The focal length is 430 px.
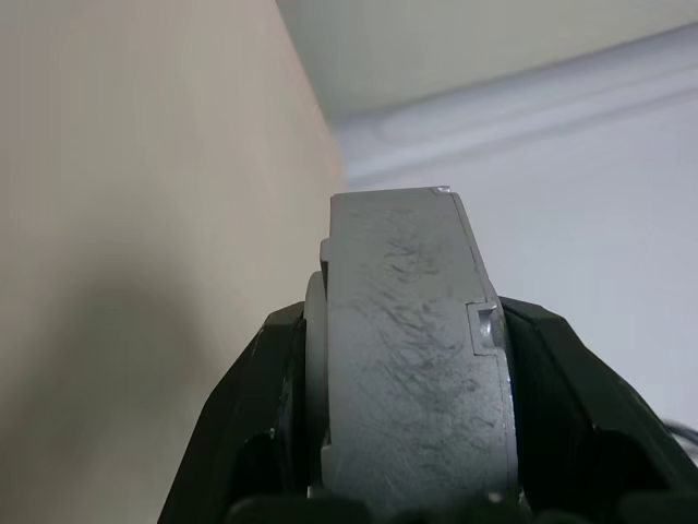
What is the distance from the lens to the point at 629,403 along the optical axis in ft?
0.201

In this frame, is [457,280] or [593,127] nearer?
[457,280]

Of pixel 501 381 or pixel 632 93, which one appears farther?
pixel 632 93

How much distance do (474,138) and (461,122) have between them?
1.81 inches

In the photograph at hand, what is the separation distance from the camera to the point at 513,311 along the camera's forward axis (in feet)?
0.260

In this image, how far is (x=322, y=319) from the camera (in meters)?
0.079

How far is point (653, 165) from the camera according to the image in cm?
82.0

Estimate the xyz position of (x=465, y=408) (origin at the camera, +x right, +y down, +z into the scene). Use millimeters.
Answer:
(17, 22, 65)

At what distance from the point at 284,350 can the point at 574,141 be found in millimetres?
945

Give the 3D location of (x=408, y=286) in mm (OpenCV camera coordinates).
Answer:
(10, 4, 77)

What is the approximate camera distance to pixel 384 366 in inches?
2.66

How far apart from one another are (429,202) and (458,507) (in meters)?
0.058

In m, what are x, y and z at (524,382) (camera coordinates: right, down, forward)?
(0.029, 0.020, 0.072)

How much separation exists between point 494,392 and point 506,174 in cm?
88.3

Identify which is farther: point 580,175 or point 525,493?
point 580,175

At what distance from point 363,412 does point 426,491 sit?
14 mm

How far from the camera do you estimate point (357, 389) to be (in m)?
0.066

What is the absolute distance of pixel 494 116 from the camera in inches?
35.59

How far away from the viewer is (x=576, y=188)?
84.0 centimetres

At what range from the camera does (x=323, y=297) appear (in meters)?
0.083
